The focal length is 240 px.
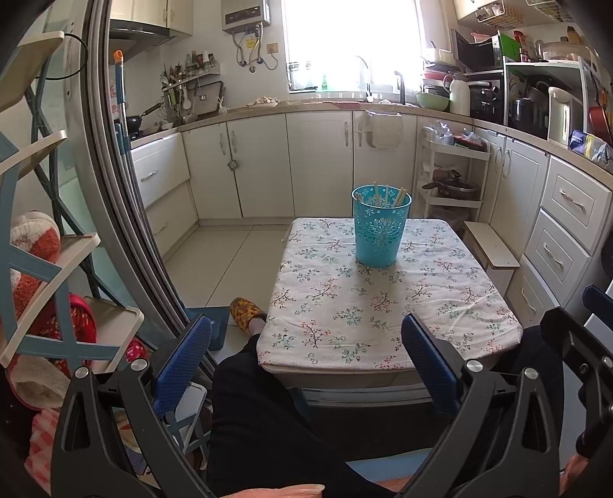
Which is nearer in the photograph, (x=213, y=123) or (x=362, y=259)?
(x=362, y=259)

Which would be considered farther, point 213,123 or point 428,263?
point 213,123

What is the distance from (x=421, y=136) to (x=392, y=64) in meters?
0.838

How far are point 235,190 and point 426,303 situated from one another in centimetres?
135.4

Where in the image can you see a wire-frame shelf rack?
[50, 287]

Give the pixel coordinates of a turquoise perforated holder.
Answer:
(379, 228)

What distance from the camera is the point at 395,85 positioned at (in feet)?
4.639

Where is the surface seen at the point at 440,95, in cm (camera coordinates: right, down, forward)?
(79.6, -90.3, 100.4)

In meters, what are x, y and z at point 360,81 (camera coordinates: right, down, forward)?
(0.423, -1.277, 1.431)

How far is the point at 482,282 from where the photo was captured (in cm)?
43.2

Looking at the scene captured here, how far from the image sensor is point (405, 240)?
0.609 meters

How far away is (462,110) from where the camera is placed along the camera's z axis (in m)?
0.991

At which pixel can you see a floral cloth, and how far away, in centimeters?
(383, 307), 42.4 centimeters

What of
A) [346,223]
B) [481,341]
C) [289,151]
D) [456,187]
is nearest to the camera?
[481,341]

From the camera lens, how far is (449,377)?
0.203ft

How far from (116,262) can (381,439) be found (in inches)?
32.92

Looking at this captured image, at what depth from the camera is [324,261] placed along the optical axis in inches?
21.88

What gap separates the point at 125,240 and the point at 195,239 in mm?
1222

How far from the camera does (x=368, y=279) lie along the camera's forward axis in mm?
495

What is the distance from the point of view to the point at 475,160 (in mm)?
1015
